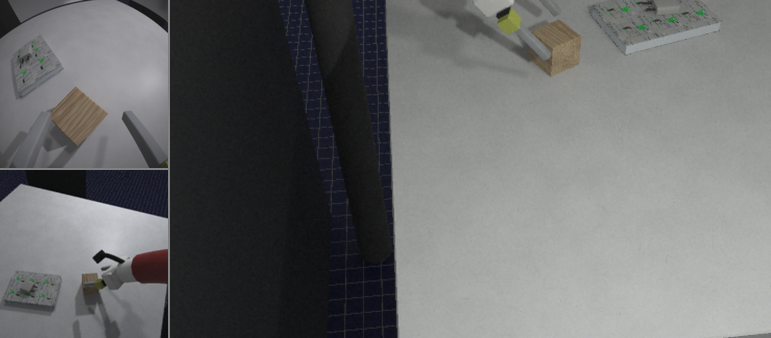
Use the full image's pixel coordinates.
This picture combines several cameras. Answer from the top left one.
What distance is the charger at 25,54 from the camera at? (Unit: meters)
It's roughly 0.19 meters from the lens.
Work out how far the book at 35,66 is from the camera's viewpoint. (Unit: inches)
Approximately 8 inches.
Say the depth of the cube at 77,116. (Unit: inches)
Its depth is about 4 inches.
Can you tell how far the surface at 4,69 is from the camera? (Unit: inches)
Its depth is about 9 inches.
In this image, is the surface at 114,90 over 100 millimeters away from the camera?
yes
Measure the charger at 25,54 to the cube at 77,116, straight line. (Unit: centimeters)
Roughly 21 centimeters.
